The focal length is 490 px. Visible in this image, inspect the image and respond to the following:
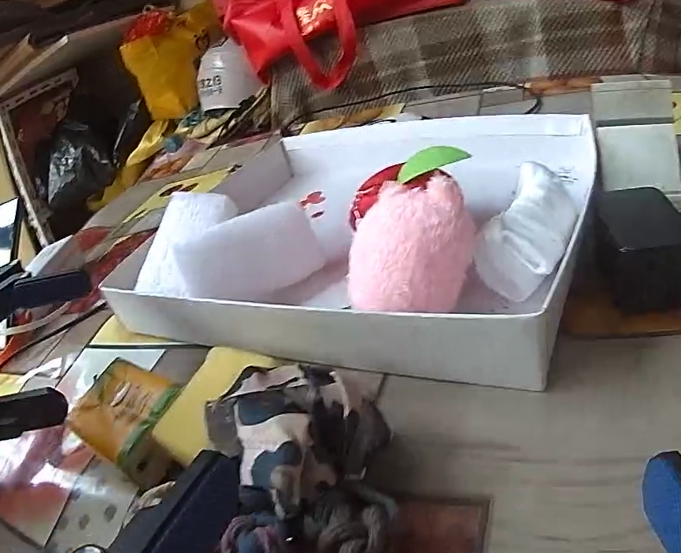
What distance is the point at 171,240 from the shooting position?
32.8 cm

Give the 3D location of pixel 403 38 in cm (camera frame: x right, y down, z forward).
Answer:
(8.4, -38.3, 71.0)

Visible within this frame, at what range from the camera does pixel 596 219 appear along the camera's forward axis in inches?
8.74

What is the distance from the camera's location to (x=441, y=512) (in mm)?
154

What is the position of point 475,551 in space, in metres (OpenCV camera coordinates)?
(0.041, 0.090, 0.136)

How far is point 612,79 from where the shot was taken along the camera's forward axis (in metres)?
0.504

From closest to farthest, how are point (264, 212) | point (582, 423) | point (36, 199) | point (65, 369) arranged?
point (582, 423) < point (264, 212) < point (65, 369) < point (36, 199)

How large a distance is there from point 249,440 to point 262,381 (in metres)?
0.026

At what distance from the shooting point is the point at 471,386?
7.88 inches

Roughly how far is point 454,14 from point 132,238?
55.3 cm

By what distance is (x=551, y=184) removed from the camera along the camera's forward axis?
0.812 ft

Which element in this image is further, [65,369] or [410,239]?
[65,369]

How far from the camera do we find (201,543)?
0.289 ft

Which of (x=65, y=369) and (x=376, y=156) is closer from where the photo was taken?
(x=65, y=369)

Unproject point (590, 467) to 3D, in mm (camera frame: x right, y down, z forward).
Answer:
(86, 68, 145)

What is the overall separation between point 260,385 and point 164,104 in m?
1.045

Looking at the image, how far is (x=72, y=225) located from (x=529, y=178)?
50.25 inches

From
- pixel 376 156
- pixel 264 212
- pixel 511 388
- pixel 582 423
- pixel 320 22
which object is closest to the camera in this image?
pixel 582 423

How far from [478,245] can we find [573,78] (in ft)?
1.506

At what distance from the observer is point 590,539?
4.83 inches

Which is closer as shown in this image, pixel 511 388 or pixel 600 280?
pixel 511 388

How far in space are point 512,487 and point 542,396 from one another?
0.046 m

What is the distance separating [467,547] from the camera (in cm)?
13.8
